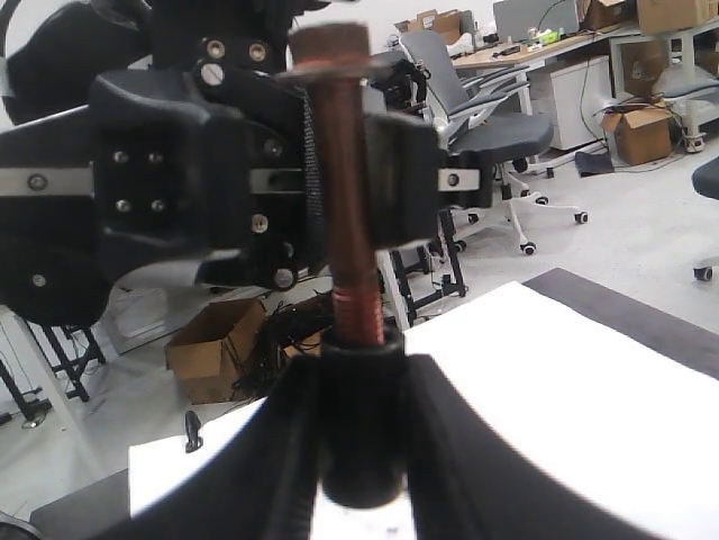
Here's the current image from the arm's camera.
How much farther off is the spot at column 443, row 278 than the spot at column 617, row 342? 1.74 m
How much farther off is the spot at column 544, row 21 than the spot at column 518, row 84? 0.61 m
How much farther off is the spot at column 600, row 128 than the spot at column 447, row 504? 3.23 m
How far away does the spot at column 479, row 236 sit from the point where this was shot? 2.77 m
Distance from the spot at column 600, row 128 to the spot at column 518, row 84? 0.86 m
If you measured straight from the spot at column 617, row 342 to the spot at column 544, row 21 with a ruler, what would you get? 3.17 m
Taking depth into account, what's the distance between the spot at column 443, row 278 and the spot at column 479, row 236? 0.48 m
